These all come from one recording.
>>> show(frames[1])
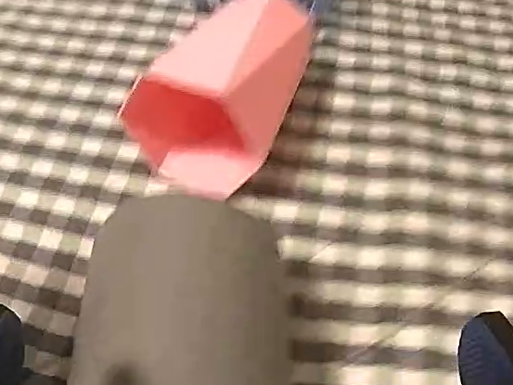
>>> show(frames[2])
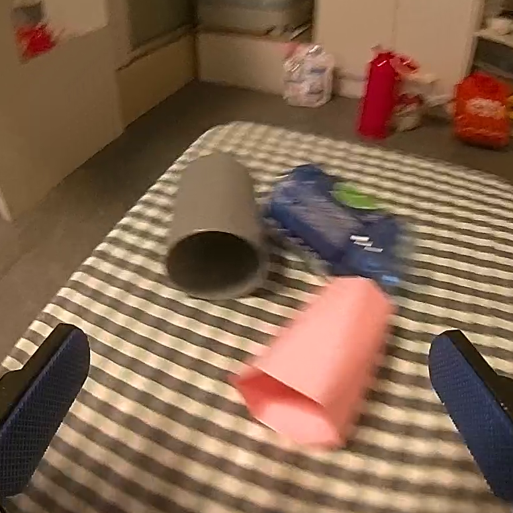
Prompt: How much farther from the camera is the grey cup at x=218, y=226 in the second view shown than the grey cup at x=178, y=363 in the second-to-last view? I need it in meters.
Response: 0.118

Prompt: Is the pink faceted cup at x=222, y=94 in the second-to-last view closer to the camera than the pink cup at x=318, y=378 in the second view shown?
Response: No.

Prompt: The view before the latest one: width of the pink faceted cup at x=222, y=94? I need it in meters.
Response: 0.059

